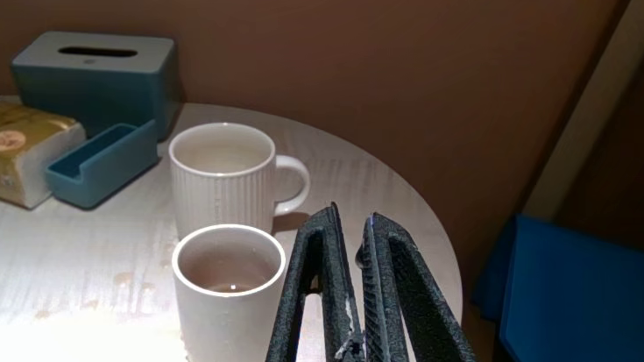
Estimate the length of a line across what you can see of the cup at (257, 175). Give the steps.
Actual span ≈ 12.3 cm
Edges: (172, 181), (307, 173)
Apparent span = √((307 − 172)² + (181 − 173)²) = 135 px
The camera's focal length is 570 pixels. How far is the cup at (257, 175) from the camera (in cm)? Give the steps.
Distance from the camera = focal length × actual span / apparent span = 570 × 12.3 / 135 = 51.9 cm
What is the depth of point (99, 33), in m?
0.721
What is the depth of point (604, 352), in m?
0.776
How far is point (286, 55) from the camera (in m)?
0.750
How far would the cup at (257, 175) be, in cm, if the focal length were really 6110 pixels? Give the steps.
Distance from the camera = focal length × actual span / apparent span = 6110 × 12.3 / 135 = 556.7 cm
